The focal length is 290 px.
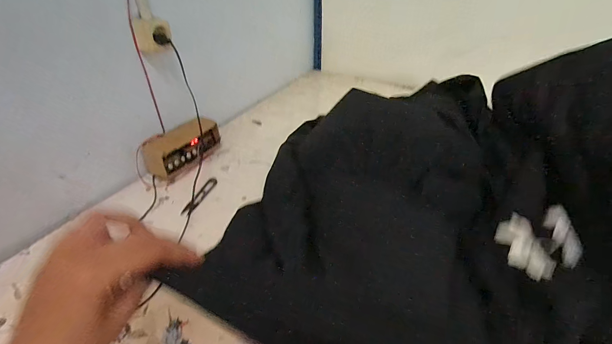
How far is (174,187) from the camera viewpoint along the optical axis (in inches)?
26.01

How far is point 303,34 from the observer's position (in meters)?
1.107

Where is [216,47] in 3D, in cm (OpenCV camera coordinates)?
(-23.4, -32.7, 76.8)

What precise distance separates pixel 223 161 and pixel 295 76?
1.816ft

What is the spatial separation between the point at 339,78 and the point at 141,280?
108.1 centimetres

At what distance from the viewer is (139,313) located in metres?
0.439

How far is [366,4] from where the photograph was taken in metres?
1.066

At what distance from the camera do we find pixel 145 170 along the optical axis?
0.674m

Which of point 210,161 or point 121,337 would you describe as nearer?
point 121,337

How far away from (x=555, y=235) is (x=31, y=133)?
69.9cm

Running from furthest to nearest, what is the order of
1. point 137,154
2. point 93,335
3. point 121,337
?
point 137,154, point 121,337, point 93,335

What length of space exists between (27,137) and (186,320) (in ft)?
1.133

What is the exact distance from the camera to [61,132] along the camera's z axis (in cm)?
48.5

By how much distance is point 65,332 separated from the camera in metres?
0.189

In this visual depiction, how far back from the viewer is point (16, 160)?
0.415 m

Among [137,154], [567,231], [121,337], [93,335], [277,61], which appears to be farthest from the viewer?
[277,61]

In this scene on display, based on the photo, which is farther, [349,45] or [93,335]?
[349,45]

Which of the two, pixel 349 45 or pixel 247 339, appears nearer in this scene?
pixel 247 339

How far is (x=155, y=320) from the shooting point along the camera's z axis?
43.6 centimetres

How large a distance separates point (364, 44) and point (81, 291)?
117.1cm

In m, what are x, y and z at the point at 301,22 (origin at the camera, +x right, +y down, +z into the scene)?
(-0.018, -0.542, 1.067)

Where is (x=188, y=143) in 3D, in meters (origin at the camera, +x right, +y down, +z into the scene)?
(-0.286, -0.071, 0.714)

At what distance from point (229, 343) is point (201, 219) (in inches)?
9.94
